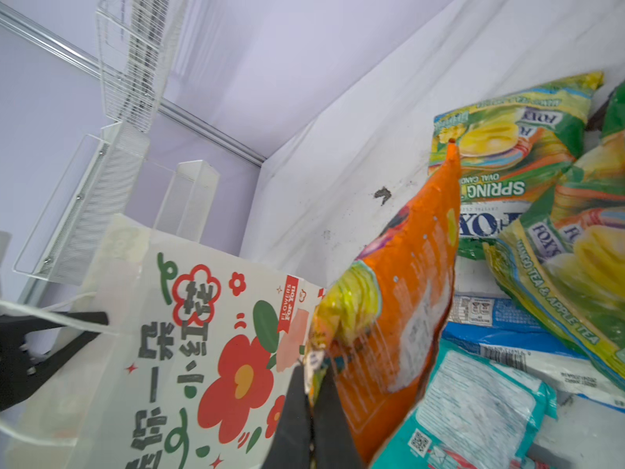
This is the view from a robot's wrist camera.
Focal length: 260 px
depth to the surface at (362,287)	87 millimetres
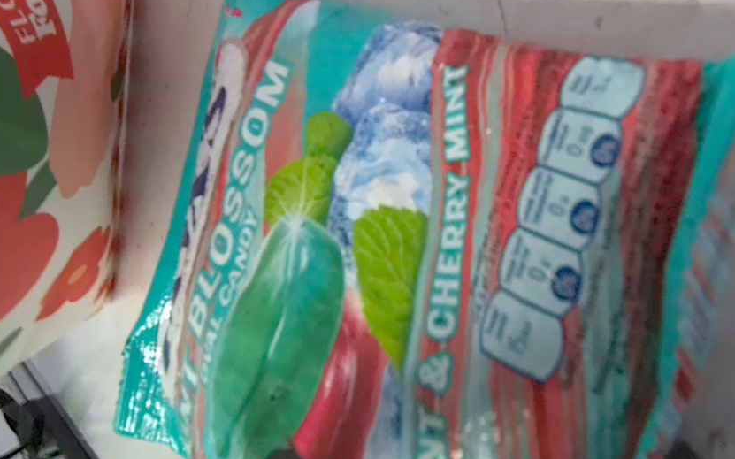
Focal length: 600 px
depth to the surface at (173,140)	254 millimetres
